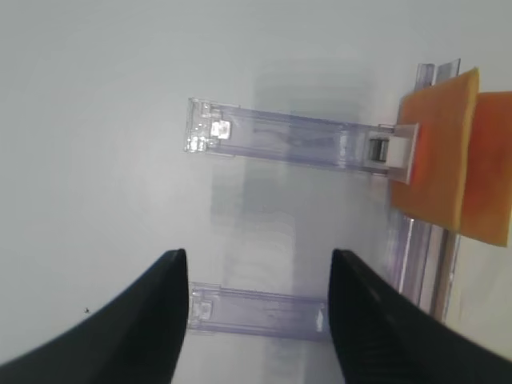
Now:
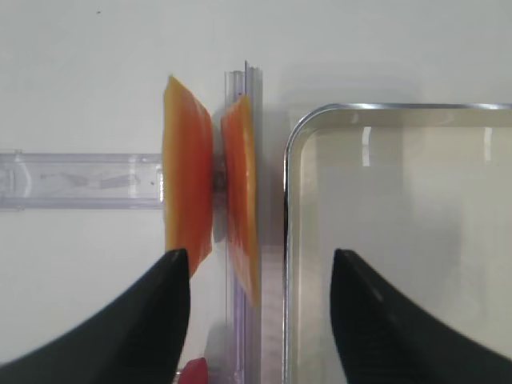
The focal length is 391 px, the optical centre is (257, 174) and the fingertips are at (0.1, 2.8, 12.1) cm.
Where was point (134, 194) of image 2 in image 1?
[333, 156]
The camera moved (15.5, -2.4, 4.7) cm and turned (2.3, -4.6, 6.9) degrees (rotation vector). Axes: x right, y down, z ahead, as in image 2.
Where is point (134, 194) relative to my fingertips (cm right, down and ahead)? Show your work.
Match in image 1: (333, 156)
Lens distortion: small
Corrected for the turn = (333, 156) rotated by (-2.3, 4.6, -6.9) degrees = (364, 160)
Disparity in x = 364 − 134 = 230 px
Pixels from centre = 364 − 257 = 107 px
Depth = (focal length × move right − pixels from centre × move ahead) / disparity = (391 × 15.5 − 107 × 4.7) / 230 = (6060.5 − 502.9) / 230 = 5557.6 / 230 = 24.2 cm
Right of the camera = (x − centre x) × depth / focal length = (134 − 257) × 24.2 / 391 = -7.6 cm
Down from the camera = (y − centre y) × depth / focal length = (194 − 174) × 24.2 / 391 = 1.2 cm
Offset = (right, down, depth) − fingertips = (-7.6, 1.2, 24.2) − (0.1, 2.8, 12.1) = (-7.7, -1.6, 12.1) cm
Between the fingers? no
